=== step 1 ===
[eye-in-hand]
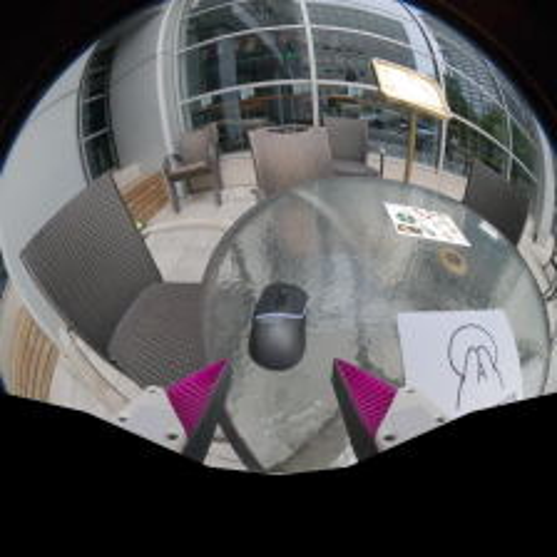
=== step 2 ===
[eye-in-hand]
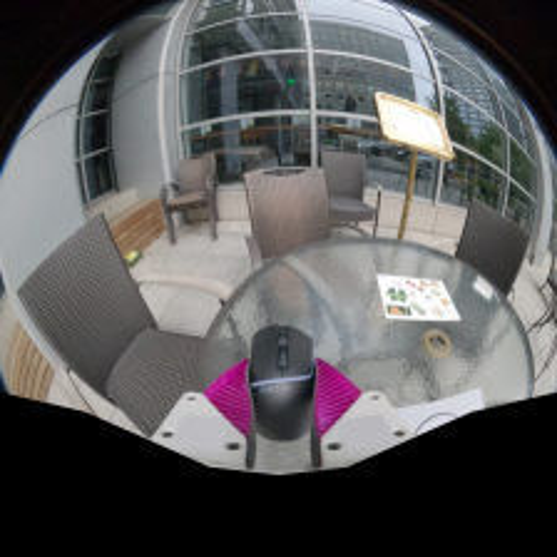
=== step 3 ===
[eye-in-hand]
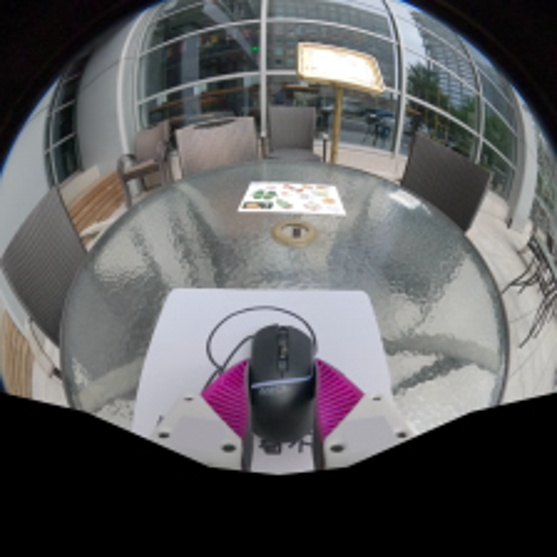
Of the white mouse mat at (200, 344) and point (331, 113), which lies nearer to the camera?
white mouse mat at (200, 344)
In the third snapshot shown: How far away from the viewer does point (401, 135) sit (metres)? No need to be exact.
2.09
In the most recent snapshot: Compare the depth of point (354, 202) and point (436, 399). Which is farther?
point (354, 202)
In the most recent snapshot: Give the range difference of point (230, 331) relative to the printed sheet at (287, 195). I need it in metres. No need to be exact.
-0.23
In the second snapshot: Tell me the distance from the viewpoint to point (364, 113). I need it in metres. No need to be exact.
1.88
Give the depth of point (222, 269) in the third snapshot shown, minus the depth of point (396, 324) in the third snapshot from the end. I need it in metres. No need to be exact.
0.06
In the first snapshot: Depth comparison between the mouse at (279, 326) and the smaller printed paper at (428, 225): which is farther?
smaller printed paper
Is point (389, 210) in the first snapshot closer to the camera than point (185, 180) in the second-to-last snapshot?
Yes.
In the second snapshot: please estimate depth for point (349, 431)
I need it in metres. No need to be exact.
0.07
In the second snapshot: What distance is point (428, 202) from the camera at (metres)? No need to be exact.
2.33
